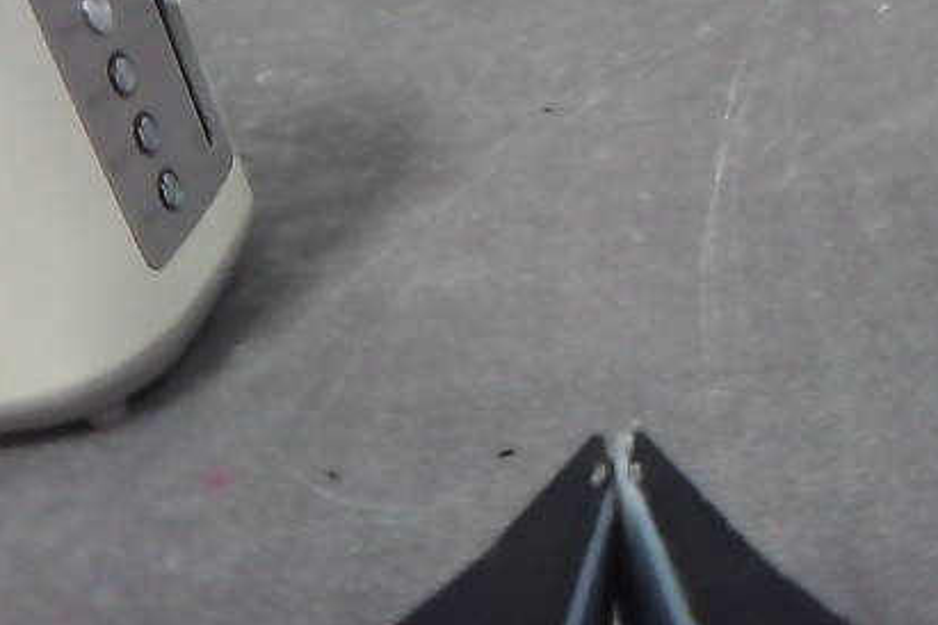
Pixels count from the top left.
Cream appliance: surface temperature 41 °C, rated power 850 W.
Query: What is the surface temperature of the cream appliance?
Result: 41 °C
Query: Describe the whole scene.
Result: A worn grey surface with scratches, a few dark specks and a small pink spot fills most of the view. At the upper left is part of a cream-coloured appliance with a grey panel holding a row of round silvery buttons. The dark, pointed tips of a gripper come in from the bottom, to the right of centre.
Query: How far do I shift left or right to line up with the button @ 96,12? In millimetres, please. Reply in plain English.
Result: The sideways correction needed to align the end effector with the button @ 96,12 is 159 millimetres left.
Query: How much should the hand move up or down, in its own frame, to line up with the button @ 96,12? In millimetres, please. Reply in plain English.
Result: Aligning the fingers with the button @ 96,12, as seen in the wrist camera, takes a vertical move of 29 millimetres up.
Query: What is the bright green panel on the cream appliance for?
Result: The panel is grey, not green; it holds round buttons.
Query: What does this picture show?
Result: It shows a gripper's dark jaws over a scuffed grey surface, with part of a cream appliance with round buttons at the upper left.
